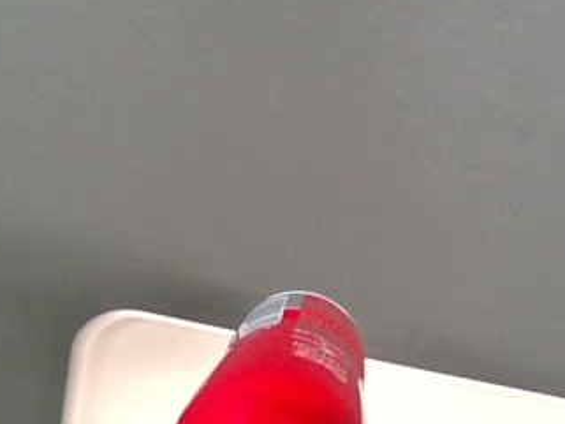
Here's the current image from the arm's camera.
**Question:** Please compute the straight-line distance between point (528, 308) and point (37, 393). Report lengths in inches.
**Answer:** My estimate is 12.5 inches.

**Question:** Estimate how far point (370, 363) lies from point (275, 104) in the physical scene. Report lengths in inches.
**Answer:** I'd say 6.7 inches.

**Question:** In this picture, how far from the camera is point (37, 393) in inches?
**Answer:** About 17.0 inches from the camera.

